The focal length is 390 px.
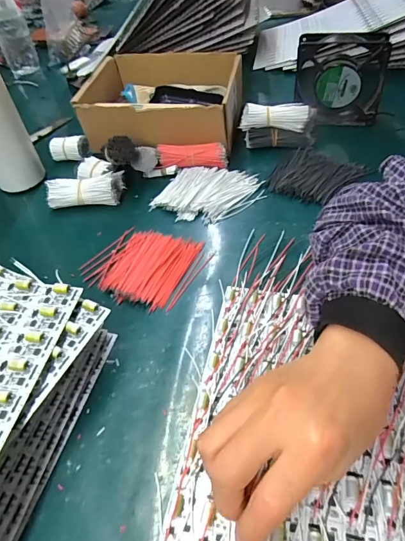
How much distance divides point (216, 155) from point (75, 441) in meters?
0.360

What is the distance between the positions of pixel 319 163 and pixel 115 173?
0.266m

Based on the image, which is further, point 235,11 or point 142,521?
point 235,11

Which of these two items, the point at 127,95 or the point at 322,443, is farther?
the point at 127,95

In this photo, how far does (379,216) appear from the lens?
1.047 ft

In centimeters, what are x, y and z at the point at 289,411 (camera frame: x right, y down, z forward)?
(4.7, 7.4, 21.5)

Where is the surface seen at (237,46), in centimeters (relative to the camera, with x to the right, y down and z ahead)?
(6.6, -42.1, 68.2)

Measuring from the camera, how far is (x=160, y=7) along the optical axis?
25.31 inches

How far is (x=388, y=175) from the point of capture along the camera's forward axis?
13.51 inches

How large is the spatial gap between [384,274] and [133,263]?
9.93 inches

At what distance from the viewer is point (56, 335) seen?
0.301 metres

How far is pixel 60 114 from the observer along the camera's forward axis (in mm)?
888

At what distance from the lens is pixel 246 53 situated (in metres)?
0.701

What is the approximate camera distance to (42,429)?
11.69 inches

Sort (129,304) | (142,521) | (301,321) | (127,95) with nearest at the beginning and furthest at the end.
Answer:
1. (142,521)
2. (301,321)
3. (129,304)
4. (127,95)

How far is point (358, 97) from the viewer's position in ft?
1.708

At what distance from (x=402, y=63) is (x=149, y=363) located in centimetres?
64.3

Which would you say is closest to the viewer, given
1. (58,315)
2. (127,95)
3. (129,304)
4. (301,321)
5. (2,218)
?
(58,315)

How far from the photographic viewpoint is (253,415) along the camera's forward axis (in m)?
0.226

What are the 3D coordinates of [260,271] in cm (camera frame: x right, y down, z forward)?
(6.0, -0.1, 39.7)

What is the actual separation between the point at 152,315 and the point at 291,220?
19.4cm

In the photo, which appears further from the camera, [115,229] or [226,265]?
[115,229]

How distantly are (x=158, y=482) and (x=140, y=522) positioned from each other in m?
0.024
